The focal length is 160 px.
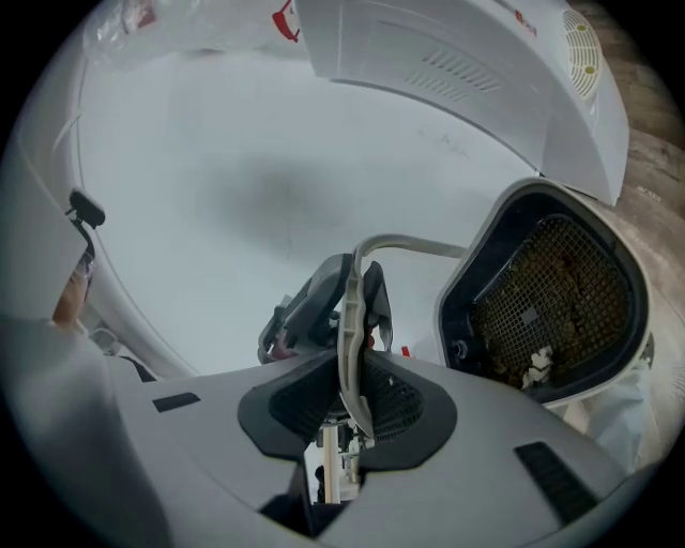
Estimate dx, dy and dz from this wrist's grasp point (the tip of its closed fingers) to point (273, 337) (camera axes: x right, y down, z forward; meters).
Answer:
(-0.069, 0.014, 0.045)

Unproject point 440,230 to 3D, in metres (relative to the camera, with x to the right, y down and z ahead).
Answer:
(0.276, -0.124, 0.430)

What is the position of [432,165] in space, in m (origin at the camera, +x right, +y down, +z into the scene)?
(0.213, -0.266, 0.329)

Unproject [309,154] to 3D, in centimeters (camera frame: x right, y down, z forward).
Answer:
(-8.5, -27.3, 32.0)

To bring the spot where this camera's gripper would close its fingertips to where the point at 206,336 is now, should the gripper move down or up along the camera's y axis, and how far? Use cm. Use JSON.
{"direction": "down", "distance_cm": 33.9}

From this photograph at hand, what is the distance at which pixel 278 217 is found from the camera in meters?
0.403

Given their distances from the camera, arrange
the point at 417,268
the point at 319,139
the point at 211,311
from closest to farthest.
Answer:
the point at 319,139, the point at 417,268, the point at 211,311

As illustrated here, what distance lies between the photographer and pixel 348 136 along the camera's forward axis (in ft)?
0.981

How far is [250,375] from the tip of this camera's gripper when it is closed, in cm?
5.8

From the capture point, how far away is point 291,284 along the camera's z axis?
535 mm

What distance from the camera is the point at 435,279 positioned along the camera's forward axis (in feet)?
1.753

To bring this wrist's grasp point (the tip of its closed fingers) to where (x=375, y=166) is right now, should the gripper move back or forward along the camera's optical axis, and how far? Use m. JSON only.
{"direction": "forward", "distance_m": 0.231}

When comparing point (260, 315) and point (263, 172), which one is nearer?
point (263, 172)

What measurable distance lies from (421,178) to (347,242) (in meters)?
0.259

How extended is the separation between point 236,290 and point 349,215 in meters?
0.503

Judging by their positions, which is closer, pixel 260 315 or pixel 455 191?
pixel 455 191

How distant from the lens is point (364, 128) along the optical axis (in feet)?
0.946

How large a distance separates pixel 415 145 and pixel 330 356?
0.445 metres

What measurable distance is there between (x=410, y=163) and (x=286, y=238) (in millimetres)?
380

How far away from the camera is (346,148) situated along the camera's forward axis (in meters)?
0.314

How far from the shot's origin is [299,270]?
50.3cm

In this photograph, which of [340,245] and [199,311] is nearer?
[340,245]

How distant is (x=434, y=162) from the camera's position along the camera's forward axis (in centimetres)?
32.4

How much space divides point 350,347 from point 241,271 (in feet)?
1.781

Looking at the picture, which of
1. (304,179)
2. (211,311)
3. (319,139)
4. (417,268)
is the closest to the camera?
(319,139)

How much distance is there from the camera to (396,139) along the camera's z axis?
0.984 feet

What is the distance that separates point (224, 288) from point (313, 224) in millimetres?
449
